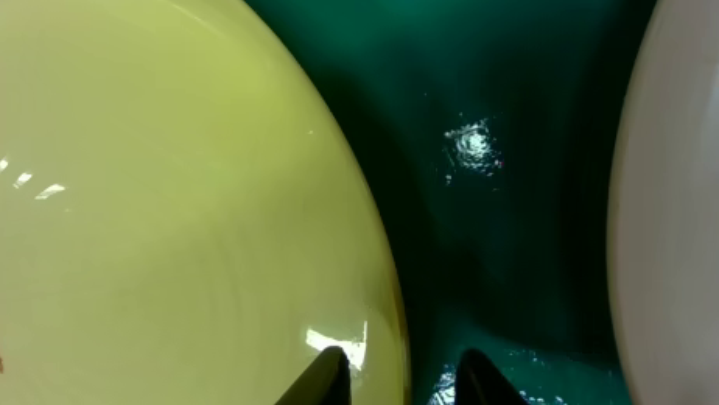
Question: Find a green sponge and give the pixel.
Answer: No green sponge in view.

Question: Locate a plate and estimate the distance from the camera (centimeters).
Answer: (109,193), 13 cm

